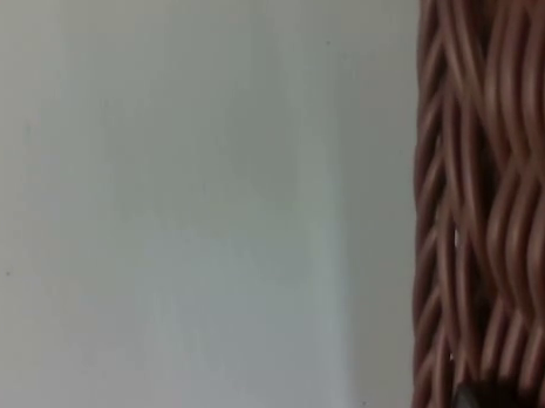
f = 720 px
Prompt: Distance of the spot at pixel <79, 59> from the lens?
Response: about 20.1cm

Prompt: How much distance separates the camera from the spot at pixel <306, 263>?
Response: about 23.1cm

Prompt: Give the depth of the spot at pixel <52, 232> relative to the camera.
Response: about 20.2cm

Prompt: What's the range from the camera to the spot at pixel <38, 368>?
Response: about 20.3cm

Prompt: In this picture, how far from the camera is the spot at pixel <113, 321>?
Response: about 21.0cm

